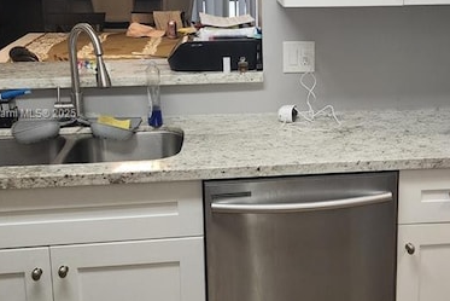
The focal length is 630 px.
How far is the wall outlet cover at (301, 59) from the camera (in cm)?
242.0
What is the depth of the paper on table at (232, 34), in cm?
253.7
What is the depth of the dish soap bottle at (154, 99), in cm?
232.0
